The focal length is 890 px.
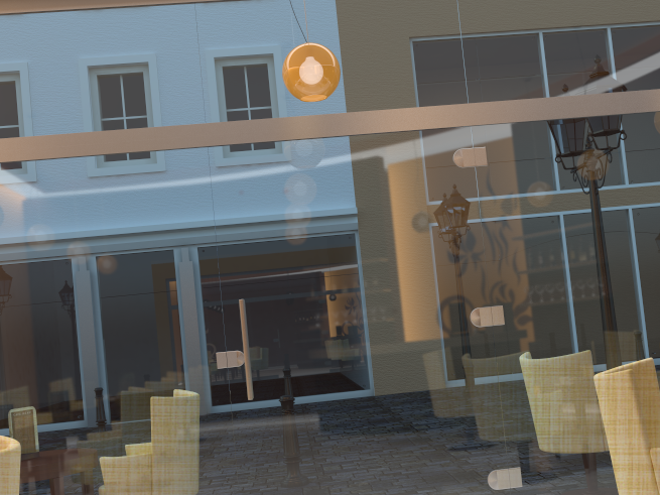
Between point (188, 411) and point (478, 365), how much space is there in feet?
5.82

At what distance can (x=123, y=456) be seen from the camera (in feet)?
17.4

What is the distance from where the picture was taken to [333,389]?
17.7ft

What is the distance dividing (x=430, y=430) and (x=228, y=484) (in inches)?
49.5

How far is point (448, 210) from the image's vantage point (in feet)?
18.2

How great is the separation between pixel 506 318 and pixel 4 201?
122 inches

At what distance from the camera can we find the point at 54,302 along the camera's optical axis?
17.6 feet

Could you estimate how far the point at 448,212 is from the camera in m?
5.54

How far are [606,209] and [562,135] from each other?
1.78ft

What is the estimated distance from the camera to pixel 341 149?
18.2 ft

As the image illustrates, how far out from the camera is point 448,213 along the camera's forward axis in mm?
5545

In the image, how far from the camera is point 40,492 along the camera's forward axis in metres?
5.26

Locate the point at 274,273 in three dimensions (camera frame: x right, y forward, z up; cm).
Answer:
(-33, 545, -16)

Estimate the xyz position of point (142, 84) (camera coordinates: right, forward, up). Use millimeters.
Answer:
(-1135, 5528, 990)

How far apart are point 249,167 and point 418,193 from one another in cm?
105

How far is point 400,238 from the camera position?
5513 mm

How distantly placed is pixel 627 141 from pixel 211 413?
3.11 m

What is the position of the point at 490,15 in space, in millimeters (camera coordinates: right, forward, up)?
(1020, 5681, 1472)

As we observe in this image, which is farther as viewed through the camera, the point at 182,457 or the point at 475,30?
the point at 475,30
